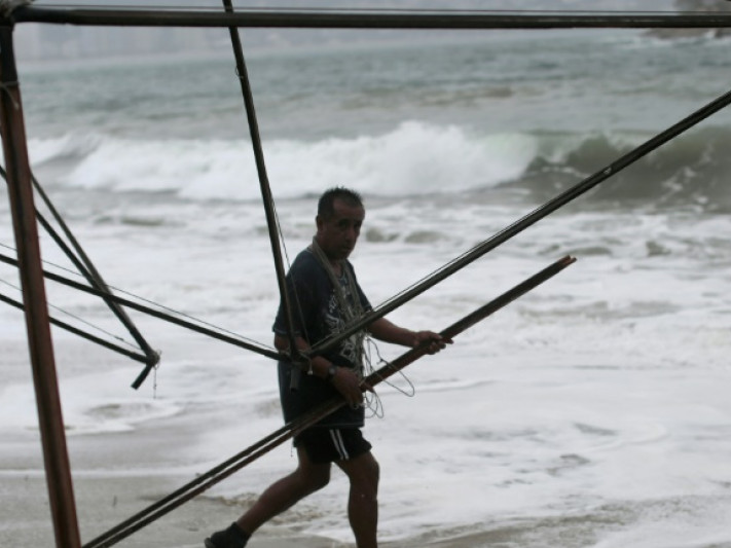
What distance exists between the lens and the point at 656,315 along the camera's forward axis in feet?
59.6

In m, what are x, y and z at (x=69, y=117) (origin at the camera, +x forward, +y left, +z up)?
(65.53, 7.64, 4.03)

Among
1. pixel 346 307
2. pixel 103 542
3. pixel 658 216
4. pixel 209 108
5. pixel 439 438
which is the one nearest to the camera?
pixel 103 542

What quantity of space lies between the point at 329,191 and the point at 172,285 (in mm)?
13652

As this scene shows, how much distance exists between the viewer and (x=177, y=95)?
7437 cm

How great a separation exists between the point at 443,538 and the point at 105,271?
13.9 metres

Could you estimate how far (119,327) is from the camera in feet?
58.1

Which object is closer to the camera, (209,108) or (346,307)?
(346,307)

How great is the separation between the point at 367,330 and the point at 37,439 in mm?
4274

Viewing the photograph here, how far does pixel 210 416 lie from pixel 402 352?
3587 mm

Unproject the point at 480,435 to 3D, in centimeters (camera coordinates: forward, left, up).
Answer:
(1202, -55, -77)

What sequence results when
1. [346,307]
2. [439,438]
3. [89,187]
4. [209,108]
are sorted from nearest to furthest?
[346,307] < [439,438] < [89,187] < [209,108]

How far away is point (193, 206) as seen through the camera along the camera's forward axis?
3490cm

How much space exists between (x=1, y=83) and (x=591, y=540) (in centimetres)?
513

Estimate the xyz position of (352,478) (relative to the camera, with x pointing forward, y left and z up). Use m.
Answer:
(7.40, 0.04, -0.60)

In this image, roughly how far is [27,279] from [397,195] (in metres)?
31.0

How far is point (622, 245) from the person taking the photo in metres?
24.8

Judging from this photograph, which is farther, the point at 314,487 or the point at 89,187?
the point at 89,187

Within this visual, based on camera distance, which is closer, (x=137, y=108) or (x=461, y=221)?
(x=461, y=221)

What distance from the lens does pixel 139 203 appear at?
36.4m

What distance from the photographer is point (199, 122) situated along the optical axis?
189 ft

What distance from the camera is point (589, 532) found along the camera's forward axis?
929 cm

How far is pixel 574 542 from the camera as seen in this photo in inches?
355
